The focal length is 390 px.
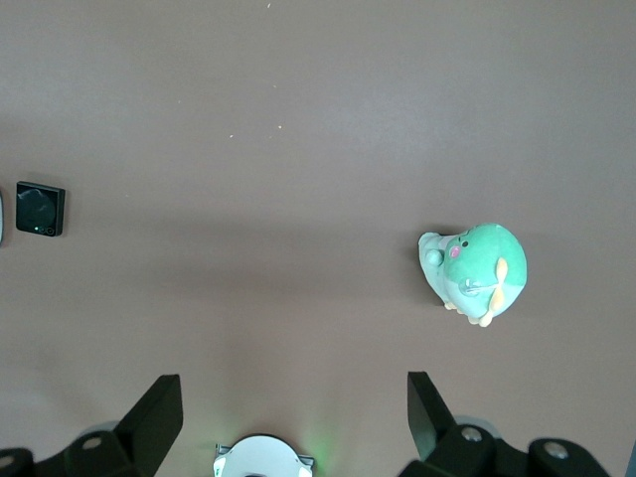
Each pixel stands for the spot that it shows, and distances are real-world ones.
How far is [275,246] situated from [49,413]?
1.837 ft

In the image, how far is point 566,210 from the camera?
0.622 m

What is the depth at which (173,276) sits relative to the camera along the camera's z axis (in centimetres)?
67.2

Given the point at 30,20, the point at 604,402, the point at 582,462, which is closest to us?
the point at 582,462

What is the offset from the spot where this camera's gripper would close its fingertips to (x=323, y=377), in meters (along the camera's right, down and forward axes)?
(0.016, 0.189, 0.532)

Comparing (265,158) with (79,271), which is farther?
(79,271)

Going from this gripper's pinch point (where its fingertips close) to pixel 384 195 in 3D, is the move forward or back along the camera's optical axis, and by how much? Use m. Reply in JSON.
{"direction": "forward", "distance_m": 0.467}

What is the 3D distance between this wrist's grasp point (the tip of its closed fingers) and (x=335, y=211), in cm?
48.9

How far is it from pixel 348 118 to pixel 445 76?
16.3 cm

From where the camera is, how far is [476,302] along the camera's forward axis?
484 mm

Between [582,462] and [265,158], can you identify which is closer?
[582,462]

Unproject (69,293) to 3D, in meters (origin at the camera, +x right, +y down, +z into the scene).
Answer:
(-0.453, 0.097, 0.687)

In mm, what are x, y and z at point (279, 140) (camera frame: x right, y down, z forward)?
(-66, -161, 622)

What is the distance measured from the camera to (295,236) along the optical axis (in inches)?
25.58

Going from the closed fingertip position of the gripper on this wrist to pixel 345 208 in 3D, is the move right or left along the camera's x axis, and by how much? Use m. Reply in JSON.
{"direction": "right", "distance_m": 0.052}

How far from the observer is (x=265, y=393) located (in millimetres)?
707

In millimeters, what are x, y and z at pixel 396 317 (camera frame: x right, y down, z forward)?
(131, 135, 669)

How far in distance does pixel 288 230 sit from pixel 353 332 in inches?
8.38

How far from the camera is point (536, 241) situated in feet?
2.079

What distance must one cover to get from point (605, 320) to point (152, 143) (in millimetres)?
823

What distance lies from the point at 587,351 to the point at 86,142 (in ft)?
3.046

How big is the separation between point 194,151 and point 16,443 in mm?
683

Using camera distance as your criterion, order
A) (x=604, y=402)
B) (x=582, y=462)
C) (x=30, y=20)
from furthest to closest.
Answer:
(x=604, y=402)
(x=30, y=20)
(x=582, y=462)

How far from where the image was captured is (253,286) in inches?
26.36

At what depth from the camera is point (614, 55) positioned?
0.577 meters

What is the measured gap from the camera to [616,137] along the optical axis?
0.598 metres
